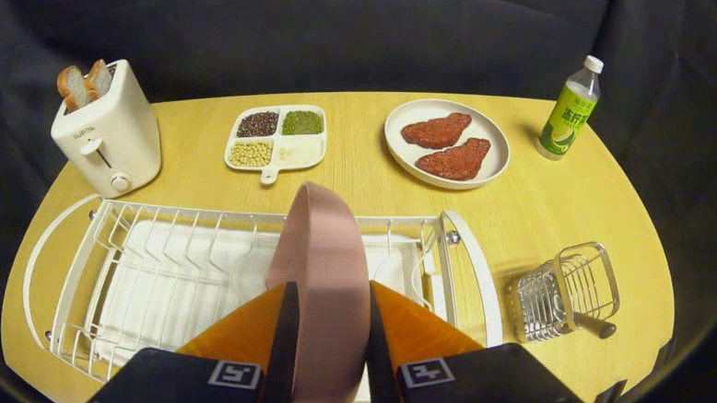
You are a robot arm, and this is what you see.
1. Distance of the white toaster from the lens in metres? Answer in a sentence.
Its depth is about 0.274 metres.
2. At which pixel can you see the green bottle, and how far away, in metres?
(x=568, y=109), 0.364 metres
